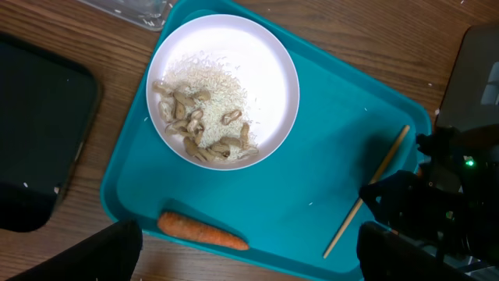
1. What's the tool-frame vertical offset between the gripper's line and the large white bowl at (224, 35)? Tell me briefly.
Approximately 5.2cm up.
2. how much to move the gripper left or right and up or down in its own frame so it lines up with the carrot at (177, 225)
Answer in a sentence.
Shift 8.8cm left and 15.6cm down.
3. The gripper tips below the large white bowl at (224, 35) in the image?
Yes.
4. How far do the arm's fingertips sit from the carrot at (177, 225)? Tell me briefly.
Estimated at 24.1cm.
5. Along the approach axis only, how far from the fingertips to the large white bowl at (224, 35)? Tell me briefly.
26.3cm ahead.
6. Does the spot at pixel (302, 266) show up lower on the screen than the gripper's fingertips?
Yes.
